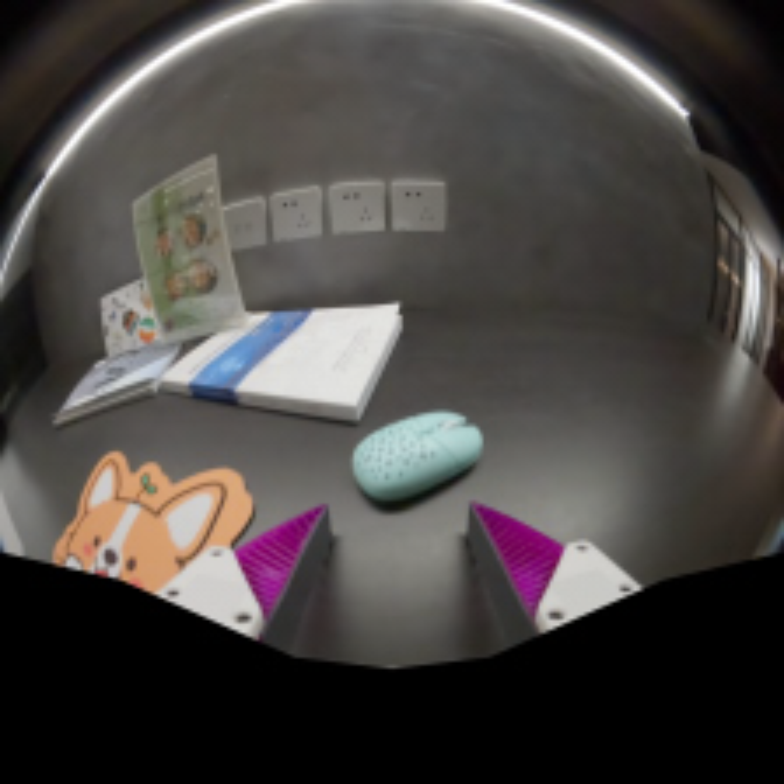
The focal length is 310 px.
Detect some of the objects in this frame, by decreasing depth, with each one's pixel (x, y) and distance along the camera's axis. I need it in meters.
1. white wall power socket: [355, 208]; 0.441 m
2. white wall power socket: [414, 204]; 0.440 m
3. white wall power socket: [295, 215]; 0.440 m
4. white wall power socket: [246, 222]; 0.436 m
5. small booklet: [187, 264]; 0.401 m
6. white book: [330, 362]; 0.345 m
7. light blue computer mouse: [411, 456]; 0.212 m

